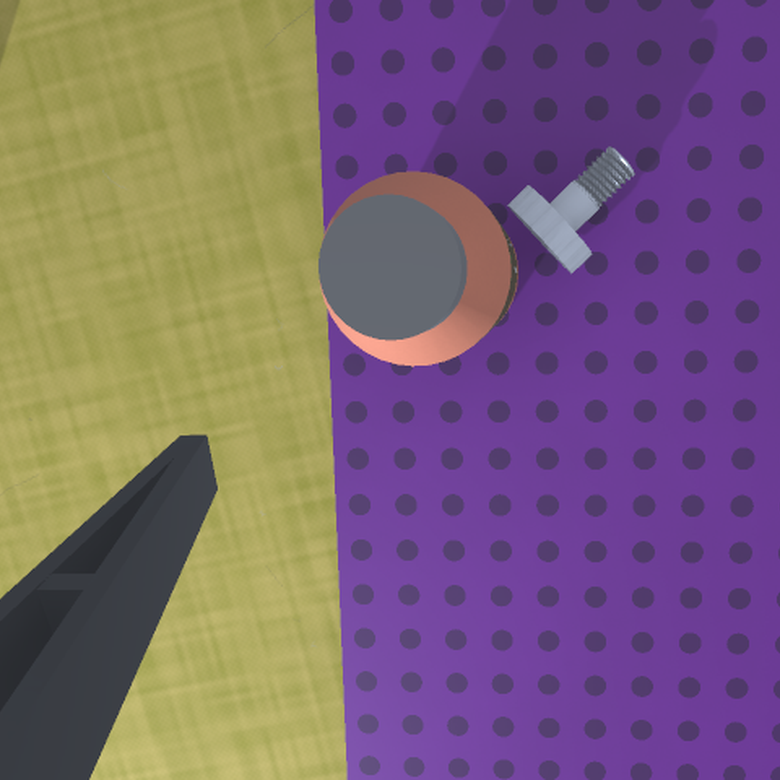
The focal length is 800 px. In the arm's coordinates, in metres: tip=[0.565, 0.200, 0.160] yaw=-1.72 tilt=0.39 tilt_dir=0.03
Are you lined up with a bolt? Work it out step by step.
Bolt: pixel (571, 208)
Spot straight below the gripper: (582, 351)
Offset right in the image ≈ -0.005 m
Offset up in the image ≈ 0.045 m
Image right, in the arm's axes = (cos(yaw), sin(yaw)) = (cos(-1.72), sin(-1.72)) = (-0.149, -0.989)
Image up, in the arm's axes = (-sin(yaw), cos(yaw)) = (0.989, -0.149)
Move = offset right * image right + offset up * image up = -0.005 * (-0.149, -0.989) + 0.045 * (0.989, -0.149) = (0.045, -0.002) m
New position = tip + move = (0.565, 0.200) + (0.045, -0.002) = (0.610, 0.198) m
Distance to move = sqrt(0.045^2 + (-0.002)^2) = 0.045 m
Lined up (within 0.02 m)? 0.045 >= 0.02, so no
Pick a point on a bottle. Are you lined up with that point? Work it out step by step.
Bottle: pixel (416, 268)
Spot straight below the gripper: (582, 351)
Offset right in the image ≈ -0.039 m
Offset up in the image ≈ 0.025 m
Image right, in the arm's axes = (cos(yaw), sin(yaw)) = (cos(-1.72), sin(-1.72)) = (-0.149, -0.989)
Image up, in the arm's axes = (-sin(yaw), cos(yaw)) = (0.989, -0.149)
Move = offset right * image right + offset up * image up = -0.039 * (-0.149, -0.989) + 0.025 * (0.989, -0.149) = (0.031, 0.035) m
New position = tip + move = (0.565, 0.200) + (0.031, 0.035) = (0.596, 0.235) m
Distance to move = sqrt(0.031^2 + 0.035^2) = 0.047 m
Lined up (within 0.02 m)? 0.047 >= 0.02, so no
